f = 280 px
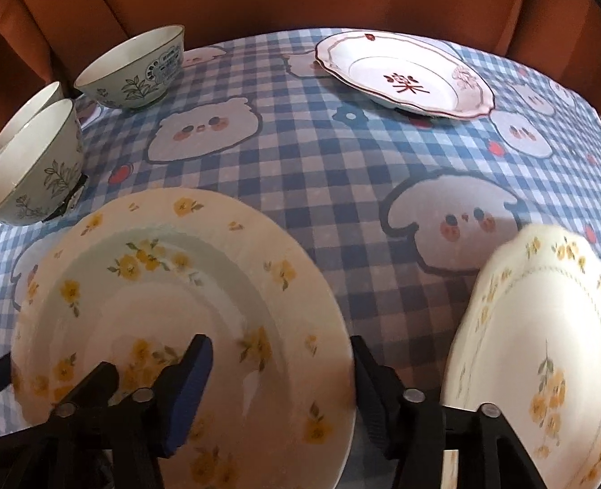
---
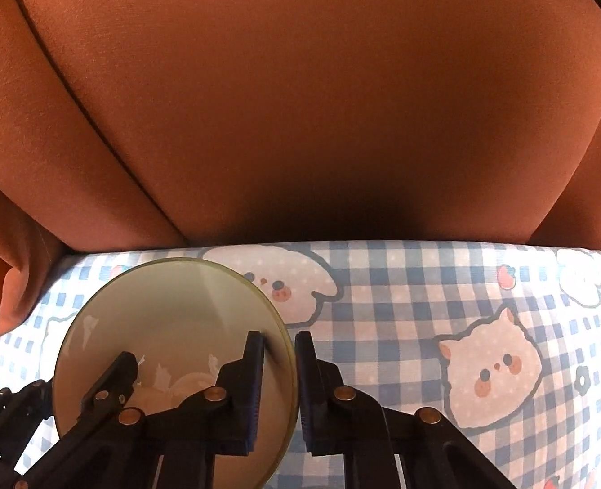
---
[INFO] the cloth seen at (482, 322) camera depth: 170 millimetres
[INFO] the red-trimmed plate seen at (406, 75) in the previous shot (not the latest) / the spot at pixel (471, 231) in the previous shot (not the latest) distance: 188 millimetres
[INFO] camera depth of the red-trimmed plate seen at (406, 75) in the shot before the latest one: 240 millimetres
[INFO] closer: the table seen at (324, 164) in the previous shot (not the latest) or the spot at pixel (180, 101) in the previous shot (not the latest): the table seen at (324, 164) in the previous shot (not the latest)
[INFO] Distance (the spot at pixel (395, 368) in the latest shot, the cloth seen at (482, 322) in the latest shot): 81 millimetres
